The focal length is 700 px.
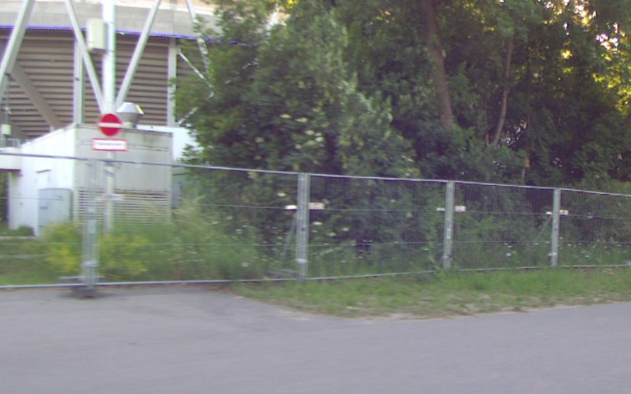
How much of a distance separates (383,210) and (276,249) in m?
4.01

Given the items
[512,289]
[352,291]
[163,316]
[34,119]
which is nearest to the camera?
[163,316]

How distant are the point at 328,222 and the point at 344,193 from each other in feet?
2.17

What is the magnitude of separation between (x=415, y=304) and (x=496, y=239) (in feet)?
25.4

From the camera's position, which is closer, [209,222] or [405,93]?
[209,222]

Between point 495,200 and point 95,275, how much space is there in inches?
436

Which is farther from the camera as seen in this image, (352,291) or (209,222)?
(209,222)

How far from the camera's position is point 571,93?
2622 centimetres

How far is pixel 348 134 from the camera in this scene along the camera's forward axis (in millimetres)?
13271

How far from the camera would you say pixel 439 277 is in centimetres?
1349

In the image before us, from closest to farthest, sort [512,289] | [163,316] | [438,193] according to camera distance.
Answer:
[163,316] → [512,289] → [438,193]

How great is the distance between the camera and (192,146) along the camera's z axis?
652 inches

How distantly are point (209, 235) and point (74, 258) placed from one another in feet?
7.85

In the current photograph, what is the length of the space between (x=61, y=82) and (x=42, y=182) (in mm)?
56538

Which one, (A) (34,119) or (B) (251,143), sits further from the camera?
(A) (34,119)

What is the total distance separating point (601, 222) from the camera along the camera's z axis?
2042cm

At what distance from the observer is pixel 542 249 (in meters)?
15.9

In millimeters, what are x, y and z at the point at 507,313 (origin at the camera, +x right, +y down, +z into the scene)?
(2767, 1611, 9851)

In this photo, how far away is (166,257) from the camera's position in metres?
12.4

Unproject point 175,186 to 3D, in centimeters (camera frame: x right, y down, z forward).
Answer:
(-488, -35, 2510)

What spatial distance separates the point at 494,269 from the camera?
14.5 meters

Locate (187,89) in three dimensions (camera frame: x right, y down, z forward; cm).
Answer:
(-274, -222, 1554)

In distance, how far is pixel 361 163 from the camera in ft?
46.5
